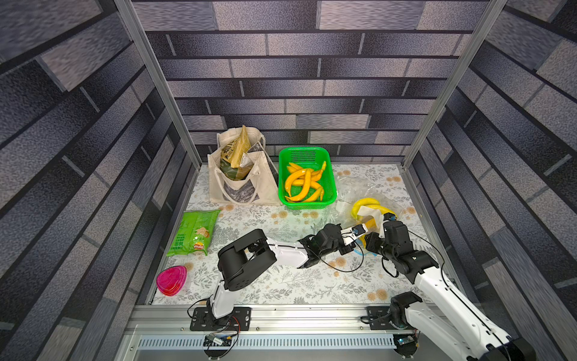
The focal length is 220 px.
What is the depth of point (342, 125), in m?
1.098
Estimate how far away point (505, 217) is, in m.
0.688
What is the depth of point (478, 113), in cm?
79.2
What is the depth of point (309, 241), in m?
0.730
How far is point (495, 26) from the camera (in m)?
0.730
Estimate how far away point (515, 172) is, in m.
0.653
